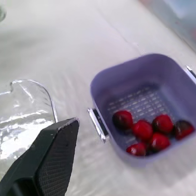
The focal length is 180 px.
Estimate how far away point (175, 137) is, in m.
0.276
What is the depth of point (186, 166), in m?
0.260
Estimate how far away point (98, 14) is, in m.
0.410
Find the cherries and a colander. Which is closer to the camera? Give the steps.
Cherries: at (148, 131), depth: about 26.4 cm
Colander: at (155, 71), depth: about 31.6 cm
Compare the depths: 26.4 < 31.6
Closer: cherries
